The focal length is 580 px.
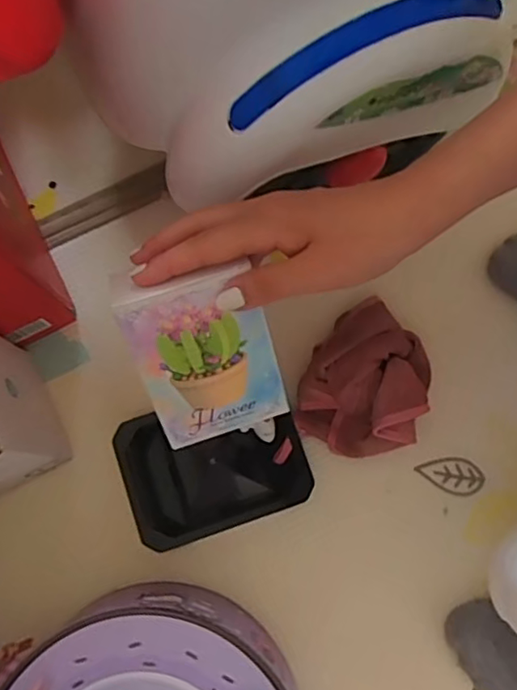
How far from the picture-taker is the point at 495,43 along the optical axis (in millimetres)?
364

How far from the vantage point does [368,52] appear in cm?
29.7

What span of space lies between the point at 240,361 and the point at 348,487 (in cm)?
17.6

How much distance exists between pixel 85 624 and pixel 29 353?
214 mm

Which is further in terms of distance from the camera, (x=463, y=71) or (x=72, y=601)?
(x=72, y=601)

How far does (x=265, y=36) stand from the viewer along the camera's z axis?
317 mm

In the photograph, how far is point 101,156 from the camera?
1.637 ft

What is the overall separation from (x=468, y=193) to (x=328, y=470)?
24.7cm

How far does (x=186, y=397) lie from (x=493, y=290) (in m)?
0.287

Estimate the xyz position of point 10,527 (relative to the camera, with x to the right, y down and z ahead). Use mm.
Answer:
(-190, 139, 438)

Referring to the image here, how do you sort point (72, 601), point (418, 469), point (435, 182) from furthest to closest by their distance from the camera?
1. point (418, 469)
2. point (72, 601)
3. point (435, 182)

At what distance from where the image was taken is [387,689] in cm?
43.6

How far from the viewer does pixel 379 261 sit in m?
0.297

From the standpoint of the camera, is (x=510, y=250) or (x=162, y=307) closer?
(x=162, y=307)

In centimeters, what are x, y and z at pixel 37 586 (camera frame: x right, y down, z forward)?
(-16.1, 17.6, 42.0)

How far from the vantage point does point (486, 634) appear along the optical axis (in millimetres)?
417

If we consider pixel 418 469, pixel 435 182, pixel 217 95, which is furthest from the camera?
pixel 418 469

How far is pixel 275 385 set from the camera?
358mm

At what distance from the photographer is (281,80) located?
1.014ft

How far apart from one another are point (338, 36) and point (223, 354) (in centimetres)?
18.0

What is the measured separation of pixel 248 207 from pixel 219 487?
0.233m

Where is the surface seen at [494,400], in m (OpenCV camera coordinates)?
(0.191, 0.045, 0.475)

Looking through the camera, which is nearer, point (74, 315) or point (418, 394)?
point (418, 394)
